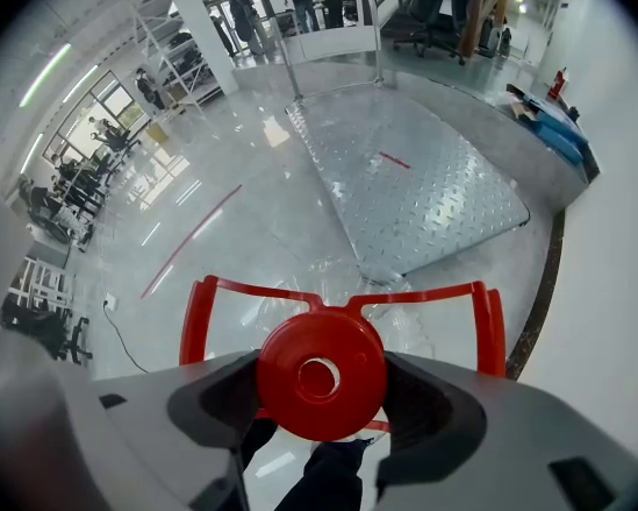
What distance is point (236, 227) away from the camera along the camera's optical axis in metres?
0.783

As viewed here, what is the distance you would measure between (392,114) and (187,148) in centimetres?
178.1

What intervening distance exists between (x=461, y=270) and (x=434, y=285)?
0.132 metres

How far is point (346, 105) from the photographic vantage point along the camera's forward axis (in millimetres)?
718

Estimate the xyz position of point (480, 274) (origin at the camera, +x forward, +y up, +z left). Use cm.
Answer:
(50.0, -5.9, -58.9)

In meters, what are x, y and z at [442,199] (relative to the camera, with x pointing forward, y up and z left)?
(0.426, 0.163, -0.346)

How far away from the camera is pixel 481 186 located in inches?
16.53

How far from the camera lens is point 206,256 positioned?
75.9cm

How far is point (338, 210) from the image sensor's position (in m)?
0.482

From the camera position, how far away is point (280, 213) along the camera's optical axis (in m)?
0.760

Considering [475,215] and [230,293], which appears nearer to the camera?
[475,215]

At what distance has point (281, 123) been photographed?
3.605 feet

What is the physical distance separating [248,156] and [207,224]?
501mm

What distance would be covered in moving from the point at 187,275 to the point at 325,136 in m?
0.874

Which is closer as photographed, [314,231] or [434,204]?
[434,204]

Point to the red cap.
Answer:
(321,374)

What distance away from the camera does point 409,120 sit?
59.9 centimetres
